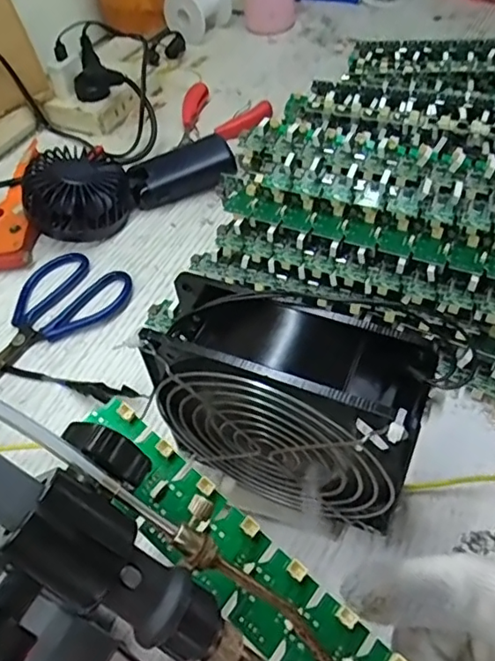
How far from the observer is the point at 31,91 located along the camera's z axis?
543 mm

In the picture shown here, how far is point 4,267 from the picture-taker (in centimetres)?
43.9

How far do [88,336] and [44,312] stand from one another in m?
0.05

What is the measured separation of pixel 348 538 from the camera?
30.0cm

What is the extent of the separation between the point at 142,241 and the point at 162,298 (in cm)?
7.2

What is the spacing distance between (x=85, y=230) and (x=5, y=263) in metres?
0.07

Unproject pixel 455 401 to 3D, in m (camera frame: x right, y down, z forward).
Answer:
(0.126, 0.042, 0.344)

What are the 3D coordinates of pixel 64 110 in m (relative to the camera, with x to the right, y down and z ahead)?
(-0.190, -0.228, 0.556)

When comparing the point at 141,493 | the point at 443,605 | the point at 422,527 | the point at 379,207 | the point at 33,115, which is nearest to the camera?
the point at 443,605

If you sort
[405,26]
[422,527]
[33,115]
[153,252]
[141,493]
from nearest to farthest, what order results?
[141,493]
[422,527]
[153,252]
[33,115]
[405,26]

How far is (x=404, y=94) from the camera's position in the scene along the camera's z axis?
0.44 metres

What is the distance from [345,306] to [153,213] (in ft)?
0.67

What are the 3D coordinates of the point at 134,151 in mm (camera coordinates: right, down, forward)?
(-110, -174, 524)

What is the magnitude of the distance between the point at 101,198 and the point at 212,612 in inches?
13.33

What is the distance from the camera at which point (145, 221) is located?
47.1 centimetres

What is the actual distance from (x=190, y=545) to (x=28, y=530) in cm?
5.0

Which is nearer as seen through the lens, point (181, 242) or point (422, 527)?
point (422, 527)

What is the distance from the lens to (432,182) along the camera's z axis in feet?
1.15

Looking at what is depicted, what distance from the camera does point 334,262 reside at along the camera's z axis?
1.204 feet

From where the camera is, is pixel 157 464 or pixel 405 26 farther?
pixel 405 26

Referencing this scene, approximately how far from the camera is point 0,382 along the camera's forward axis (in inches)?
14.89

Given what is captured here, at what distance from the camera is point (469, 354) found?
1.119 feet

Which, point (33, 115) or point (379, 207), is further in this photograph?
point (33, 115)
